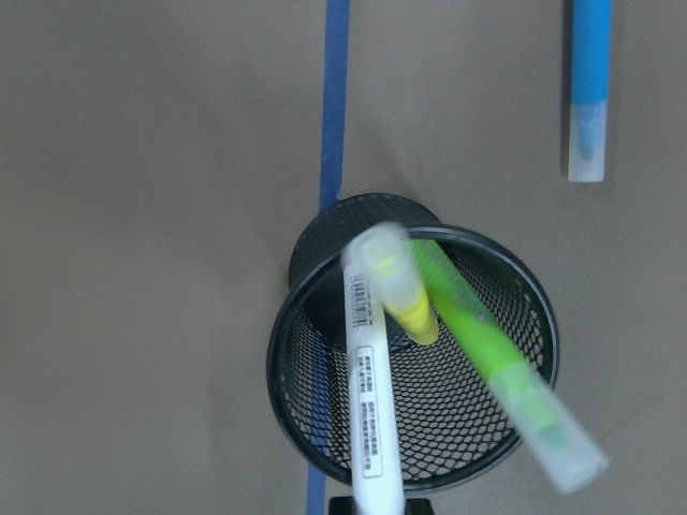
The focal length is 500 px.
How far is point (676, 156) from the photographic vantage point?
238 mm

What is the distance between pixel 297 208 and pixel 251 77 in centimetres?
6.1

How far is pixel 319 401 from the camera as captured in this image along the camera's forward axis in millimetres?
185

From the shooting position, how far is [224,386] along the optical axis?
253 millimetres

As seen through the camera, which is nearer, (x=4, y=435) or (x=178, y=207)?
(x=178, y=207)

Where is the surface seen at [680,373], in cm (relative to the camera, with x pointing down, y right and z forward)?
(6.2, 18.2, 26.9)

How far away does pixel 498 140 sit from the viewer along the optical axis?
0.23m

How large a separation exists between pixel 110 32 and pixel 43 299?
0.13 meters

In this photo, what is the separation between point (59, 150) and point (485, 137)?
0.19 m

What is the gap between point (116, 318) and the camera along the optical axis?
0.24 meters

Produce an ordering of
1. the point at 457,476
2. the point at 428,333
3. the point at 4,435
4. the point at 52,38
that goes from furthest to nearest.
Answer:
the point at 4,435, the point at 52,38, the point at 428,333, the point at 457,476

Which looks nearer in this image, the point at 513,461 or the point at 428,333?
the point at 428,333

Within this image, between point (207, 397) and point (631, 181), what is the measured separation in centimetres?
23.5

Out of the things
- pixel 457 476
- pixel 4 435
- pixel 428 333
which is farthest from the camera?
pixel 4 435

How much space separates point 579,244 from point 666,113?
0.235 feet

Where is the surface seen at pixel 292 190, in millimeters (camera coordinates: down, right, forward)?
(-32, -24, 230)

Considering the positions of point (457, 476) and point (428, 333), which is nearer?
point (457, 476)

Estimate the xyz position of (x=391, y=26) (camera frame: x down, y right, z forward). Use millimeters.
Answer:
(-101, 21, 215)

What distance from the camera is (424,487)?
6.49 inches

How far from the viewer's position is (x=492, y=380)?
0.15 meters

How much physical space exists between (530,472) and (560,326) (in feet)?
0.29

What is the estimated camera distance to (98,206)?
227 mm

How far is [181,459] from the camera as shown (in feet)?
0.86
